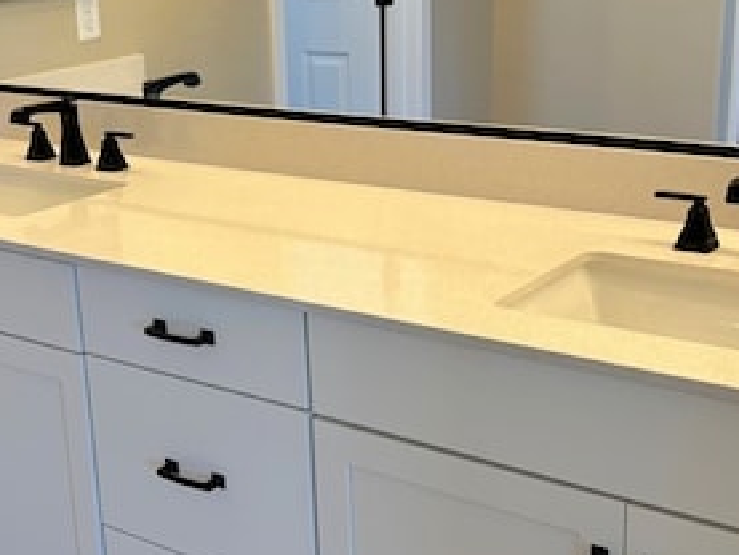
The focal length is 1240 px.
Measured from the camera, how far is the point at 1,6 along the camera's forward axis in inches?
106

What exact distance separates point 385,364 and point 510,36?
642 mm

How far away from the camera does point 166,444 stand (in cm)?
186

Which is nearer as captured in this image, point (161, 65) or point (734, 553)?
point (734, 553)

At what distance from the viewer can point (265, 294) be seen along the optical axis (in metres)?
1.65

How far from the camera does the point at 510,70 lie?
1987 mm

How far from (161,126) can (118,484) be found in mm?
831

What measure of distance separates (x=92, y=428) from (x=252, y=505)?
33 centimetres

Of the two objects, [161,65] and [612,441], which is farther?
[161,65]

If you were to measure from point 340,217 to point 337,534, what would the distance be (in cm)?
55

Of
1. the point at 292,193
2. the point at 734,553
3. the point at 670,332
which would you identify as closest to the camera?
the point at 734,553

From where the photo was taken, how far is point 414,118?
83.8 inches

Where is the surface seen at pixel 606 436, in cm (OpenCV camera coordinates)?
(26, 18, 143)

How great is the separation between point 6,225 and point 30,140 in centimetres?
56

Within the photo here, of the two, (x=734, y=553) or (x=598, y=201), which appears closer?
(x=734, y=553)

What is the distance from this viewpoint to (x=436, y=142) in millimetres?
2111

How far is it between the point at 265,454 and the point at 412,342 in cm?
33

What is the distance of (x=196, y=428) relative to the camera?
1.82 metres

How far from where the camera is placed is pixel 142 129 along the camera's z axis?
251 cm

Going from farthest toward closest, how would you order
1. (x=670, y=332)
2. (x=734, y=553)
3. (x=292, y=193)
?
(x=292, y=193) → (x=670, y=332) → (x=734, y=553)

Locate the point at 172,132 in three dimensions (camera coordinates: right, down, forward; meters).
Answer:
(-0.40, -0.29, 2.47)

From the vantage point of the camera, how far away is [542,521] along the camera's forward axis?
1.50 metres

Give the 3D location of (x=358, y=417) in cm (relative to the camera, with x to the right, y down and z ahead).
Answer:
(-2, 18, 163)
